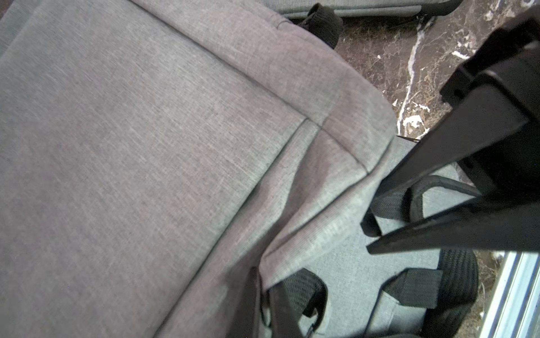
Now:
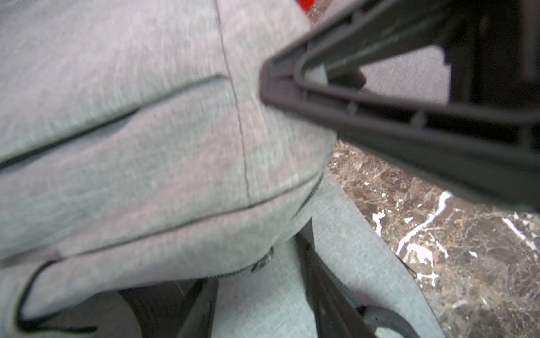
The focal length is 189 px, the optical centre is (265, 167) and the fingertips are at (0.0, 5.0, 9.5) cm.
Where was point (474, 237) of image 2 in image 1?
[440, 82]
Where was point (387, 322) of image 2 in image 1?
[435, 183]
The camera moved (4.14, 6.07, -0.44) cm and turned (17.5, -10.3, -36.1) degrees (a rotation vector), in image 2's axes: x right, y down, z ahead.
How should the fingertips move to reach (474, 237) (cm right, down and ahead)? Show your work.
In image 1: (440, 82)
Lens distortion: small, but non-square pixels can throw off triangulation
Depth ≈ 20.7 cm
Right of the camera ≈ 23.0 cm
Down from the camera ≈ 7.1 cm
From the fingertips = (right, down, depth) - fingertips = (23.0, 7.1, 20.7) - (0.0, 5.0, 9.5) = (23.0, 2.1, 11.2) cm
Between the fingers? no
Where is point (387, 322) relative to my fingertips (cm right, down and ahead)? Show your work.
In image 1: (435, 183)
Lens distortion: small, but non-square pixels can throw off triangulation
Depth ≈ 13.4 cm
Right of the camera ≈ 8.7 cm
Down from the camera ≈ 10.3 cm
From the fingertips = (right, down, depth) - fingertips = (8.7, 10.3, 13.4) - (0.0, 5.0, 9.5) = (8.7, 5.3, 3.9) cm
Between the fingers? no
